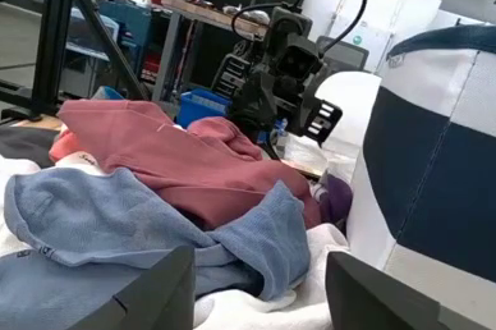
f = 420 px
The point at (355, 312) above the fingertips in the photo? no
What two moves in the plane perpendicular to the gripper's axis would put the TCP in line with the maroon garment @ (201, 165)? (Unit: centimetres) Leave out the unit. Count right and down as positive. -2.8, 3.2
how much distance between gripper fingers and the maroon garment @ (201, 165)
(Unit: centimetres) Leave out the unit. 20.6
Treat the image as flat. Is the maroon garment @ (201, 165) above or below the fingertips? above
